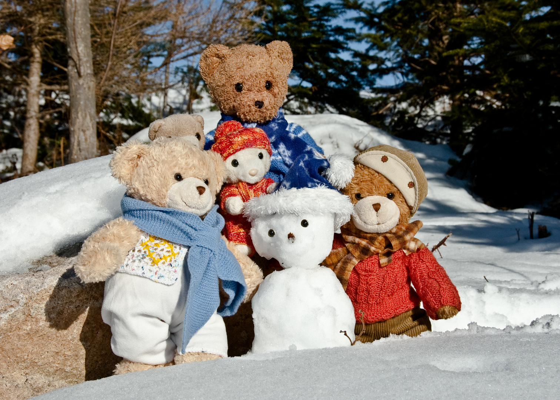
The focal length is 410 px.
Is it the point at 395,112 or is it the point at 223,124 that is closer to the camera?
the point at 223,124

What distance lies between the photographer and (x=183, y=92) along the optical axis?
12.7 metres

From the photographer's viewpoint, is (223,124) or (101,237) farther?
(223,124)

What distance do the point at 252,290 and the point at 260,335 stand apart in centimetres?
23

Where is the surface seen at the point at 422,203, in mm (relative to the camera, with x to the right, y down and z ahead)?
(1825, 45, 5254)

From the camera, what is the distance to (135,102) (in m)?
7.92

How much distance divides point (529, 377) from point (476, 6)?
8.22m

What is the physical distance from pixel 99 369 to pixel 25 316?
0.44m

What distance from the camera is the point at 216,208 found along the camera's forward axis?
1906 millimetres

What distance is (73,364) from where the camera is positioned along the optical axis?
6.45ft

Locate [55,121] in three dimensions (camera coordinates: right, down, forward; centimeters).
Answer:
(-462, -161, 845)

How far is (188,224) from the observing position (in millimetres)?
1762

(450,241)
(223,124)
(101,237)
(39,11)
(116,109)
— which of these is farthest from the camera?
(116,109)

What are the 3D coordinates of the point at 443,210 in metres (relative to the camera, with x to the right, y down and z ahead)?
(2.02, 0.13, 5.06)

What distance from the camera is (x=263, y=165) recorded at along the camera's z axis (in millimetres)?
1994

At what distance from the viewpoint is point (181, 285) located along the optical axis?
1765mm

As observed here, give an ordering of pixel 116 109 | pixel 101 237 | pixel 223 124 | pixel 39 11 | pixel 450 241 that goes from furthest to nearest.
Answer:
pixel 116 109 → pixel 39 11 → pixel 450 241 → pixel 223 124 → pixel 101 237

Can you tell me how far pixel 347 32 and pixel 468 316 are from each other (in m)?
7.10

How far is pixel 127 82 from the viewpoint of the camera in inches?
287

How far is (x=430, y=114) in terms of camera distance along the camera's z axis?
33.8 ft

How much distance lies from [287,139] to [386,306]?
1.02 meters

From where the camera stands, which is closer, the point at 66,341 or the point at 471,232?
the point at 66,341

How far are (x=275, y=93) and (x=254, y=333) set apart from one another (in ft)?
4.19
